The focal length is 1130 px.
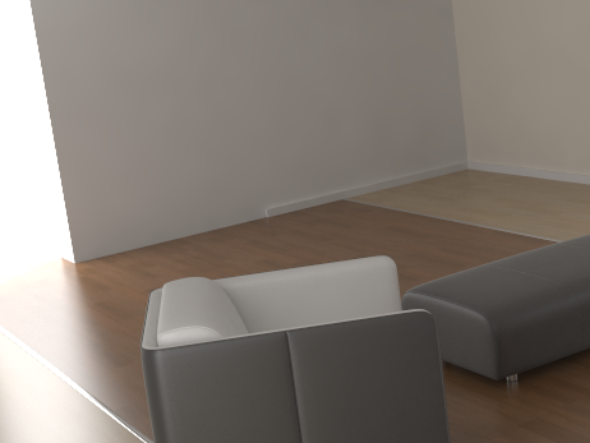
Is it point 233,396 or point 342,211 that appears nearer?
point 233,396

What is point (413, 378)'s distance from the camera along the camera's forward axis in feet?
11.5

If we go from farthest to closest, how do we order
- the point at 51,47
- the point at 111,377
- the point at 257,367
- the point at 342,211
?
the point at 342,211
the point at 51,47
the point at 111,377
the point at 257,367

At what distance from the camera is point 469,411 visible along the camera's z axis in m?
4.35

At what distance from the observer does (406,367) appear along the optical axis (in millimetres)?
3494

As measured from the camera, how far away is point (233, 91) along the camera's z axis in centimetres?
817

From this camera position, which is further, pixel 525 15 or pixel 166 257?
pixel 525 15

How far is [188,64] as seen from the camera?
7966 millimetres

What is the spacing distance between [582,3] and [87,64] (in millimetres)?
3411

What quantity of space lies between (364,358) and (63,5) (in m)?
4.74

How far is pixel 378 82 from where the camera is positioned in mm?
8769

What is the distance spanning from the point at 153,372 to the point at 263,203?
5.00 m

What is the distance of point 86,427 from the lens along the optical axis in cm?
470

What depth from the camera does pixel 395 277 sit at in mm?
4178

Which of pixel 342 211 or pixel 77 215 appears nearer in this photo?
pixel 77 215

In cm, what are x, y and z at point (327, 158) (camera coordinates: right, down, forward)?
(25, -48, 862)

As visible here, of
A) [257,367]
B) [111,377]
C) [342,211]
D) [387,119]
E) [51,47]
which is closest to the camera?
[257,367]

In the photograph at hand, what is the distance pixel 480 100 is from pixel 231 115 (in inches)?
82.4

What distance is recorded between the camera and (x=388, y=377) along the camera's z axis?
3495mm

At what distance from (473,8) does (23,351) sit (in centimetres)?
468

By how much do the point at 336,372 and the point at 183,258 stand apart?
4.08m

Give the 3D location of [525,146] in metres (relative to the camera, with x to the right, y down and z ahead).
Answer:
(1.76, -0.57, 8.62)

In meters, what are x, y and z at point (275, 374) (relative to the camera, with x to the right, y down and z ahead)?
(-0.06, 0.47, 3.47)
